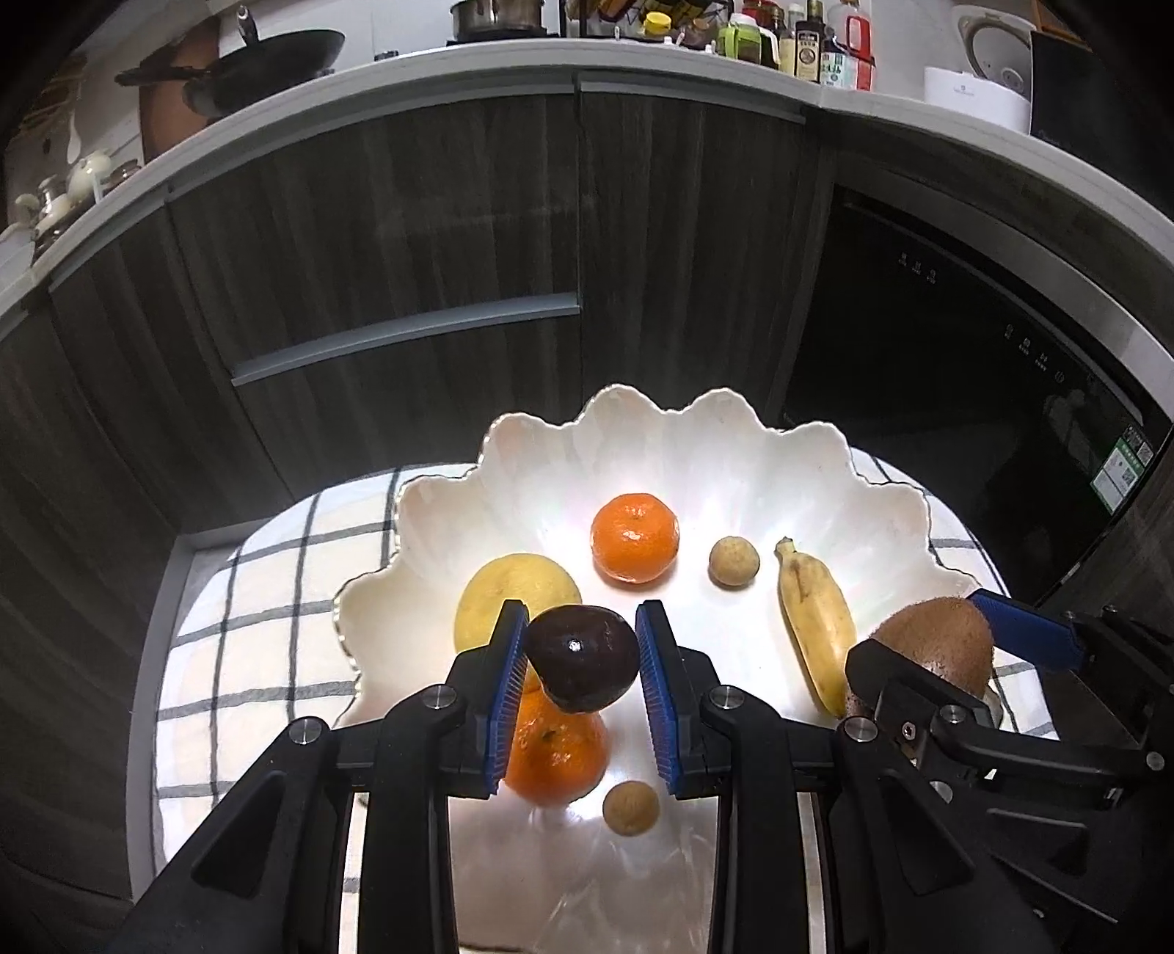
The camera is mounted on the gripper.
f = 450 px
> Suppose the lemon got nudged directly toward the brown kiwi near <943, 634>. Would it move to the left or right in the image?
Right
> Which of the brown kiwi or the dark cherry near <585, 654> does not have the other one to its left, from the camera's view?
The dark cherry
